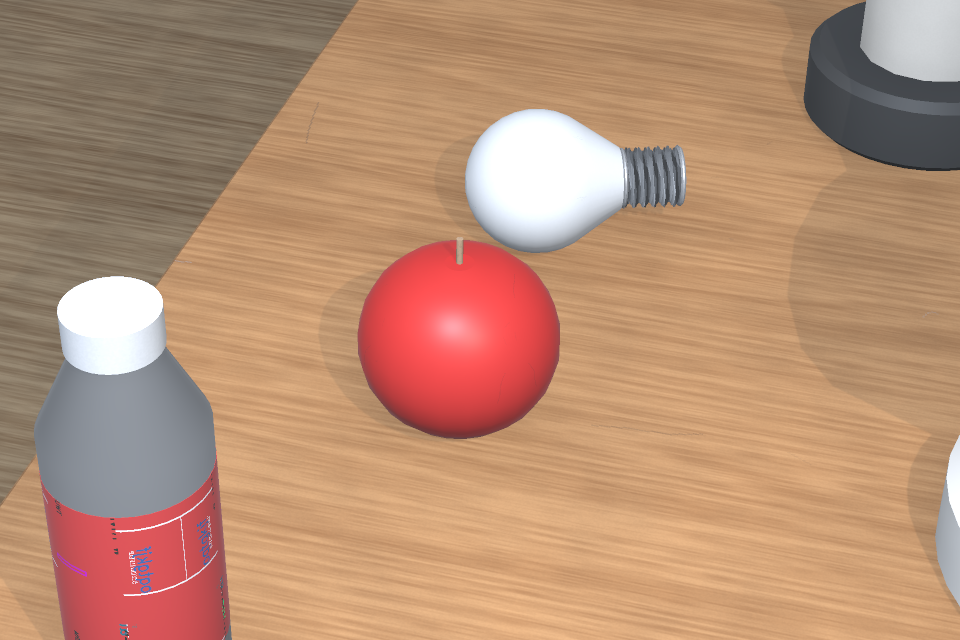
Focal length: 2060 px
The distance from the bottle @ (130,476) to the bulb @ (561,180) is 28.4 cm.
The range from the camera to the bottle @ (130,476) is 59.4 cm.
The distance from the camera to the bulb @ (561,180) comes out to 82.4 cm.
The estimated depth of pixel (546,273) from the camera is 85.0 cm.
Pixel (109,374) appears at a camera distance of 58.5 cm.
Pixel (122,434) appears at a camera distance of 59.2 cm.
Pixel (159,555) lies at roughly 61.4 cm from the camera.
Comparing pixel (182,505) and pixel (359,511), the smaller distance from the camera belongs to pixel (182,505).
